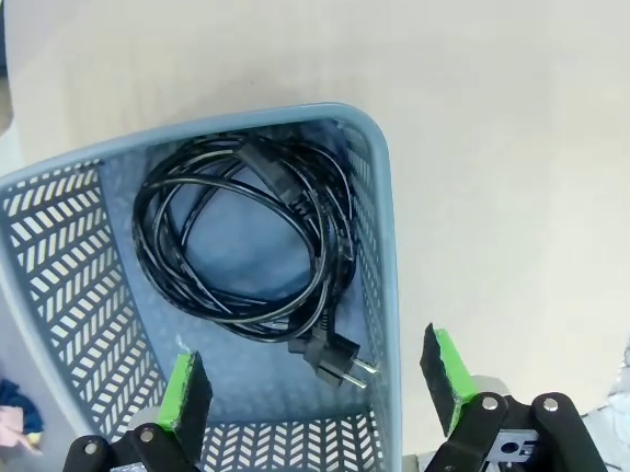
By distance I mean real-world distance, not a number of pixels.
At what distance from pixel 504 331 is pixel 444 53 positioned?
0.250 meters

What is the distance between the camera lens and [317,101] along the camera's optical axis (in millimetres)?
272

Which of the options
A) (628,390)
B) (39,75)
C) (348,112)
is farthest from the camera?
(628,390)

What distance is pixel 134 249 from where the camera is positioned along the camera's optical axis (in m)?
0.311

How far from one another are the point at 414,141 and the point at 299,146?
84 mm

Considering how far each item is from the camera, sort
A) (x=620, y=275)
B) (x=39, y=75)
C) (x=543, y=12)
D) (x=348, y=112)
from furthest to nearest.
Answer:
1. (x=620, y=275)
2. (x=39, y=75)
3. (x=543, y=12)
4. (x=348, y=112)

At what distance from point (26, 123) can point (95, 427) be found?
26.2 cm

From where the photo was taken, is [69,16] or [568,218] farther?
[568,218]

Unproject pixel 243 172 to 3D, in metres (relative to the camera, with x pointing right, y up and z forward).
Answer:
(-0.052, 0.047, 0.287)

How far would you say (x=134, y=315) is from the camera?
32.3 cm

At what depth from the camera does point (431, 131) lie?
277 millimetres

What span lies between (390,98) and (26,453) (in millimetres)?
2967

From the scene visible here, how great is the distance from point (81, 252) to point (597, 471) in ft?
1.024

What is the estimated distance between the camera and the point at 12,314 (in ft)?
4.753

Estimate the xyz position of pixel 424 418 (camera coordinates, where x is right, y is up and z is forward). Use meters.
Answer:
(0.115, -0.191, 0.376)

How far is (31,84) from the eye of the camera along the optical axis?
0.870 feet

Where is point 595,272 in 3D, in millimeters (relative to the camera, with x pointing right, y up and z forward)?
(268, -32, 313)

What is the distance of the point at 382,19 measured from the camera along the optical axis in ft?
0.818

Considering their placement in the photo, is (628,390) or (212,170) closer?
(212,170)

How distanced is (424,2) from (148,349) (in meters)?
0.370

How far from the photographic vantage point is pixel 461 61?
257mm

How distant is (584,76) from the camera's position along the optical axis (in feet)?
0.828

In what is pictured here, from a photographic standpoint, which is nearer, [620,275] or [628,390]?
[620,275]
